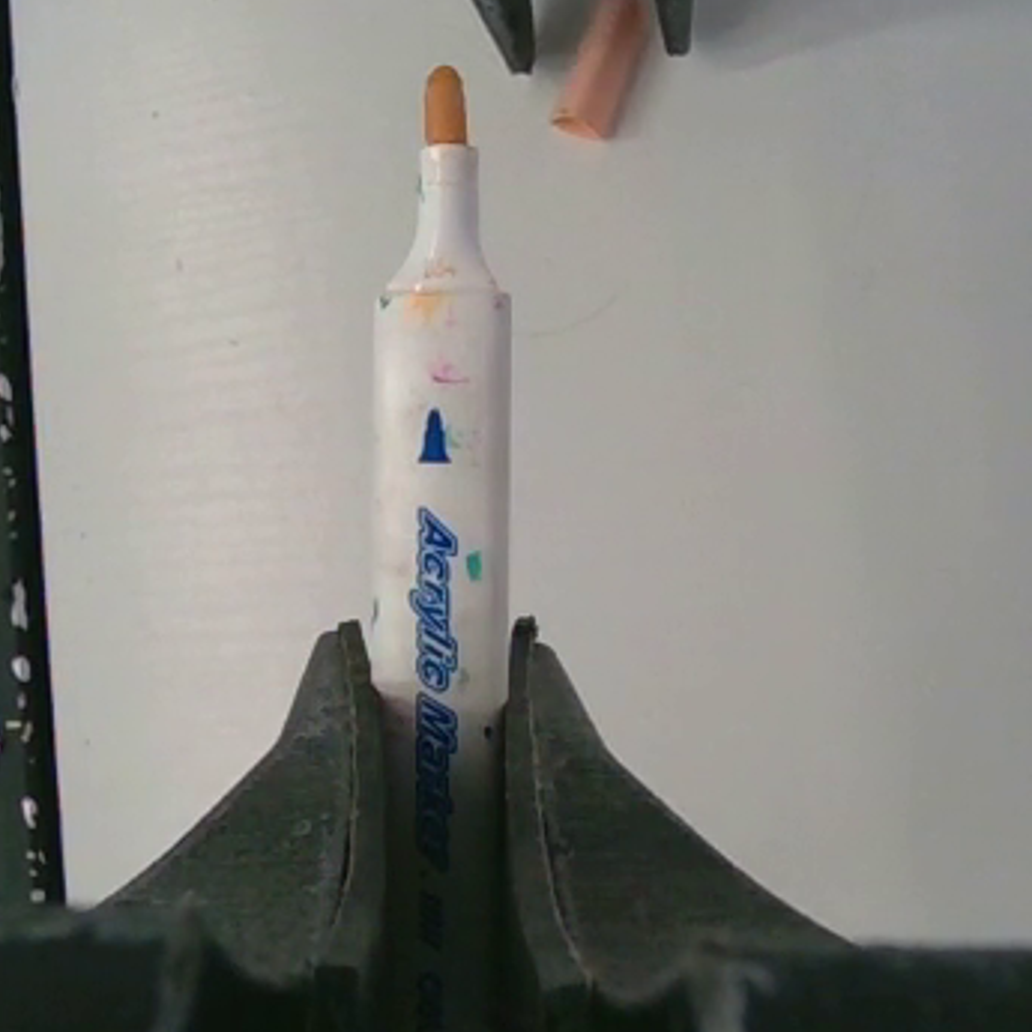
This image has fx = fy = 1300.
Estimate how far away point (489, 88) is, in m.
0.29
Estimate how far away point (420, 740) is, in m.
0.12
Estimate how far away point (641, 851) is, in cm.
8.8
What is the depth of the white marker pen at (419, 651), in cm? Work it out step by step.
Actual span ≈ 1.2 cm
Endpoints: (372, 651), (503, 652)
Span in pixels = sqrt((503 - 372)^2 + (652 - 651)^2) = 131 px
Depth = focal length * actual span / span in pixels = 1300 * 1.2 / 131 = 11.9 cm
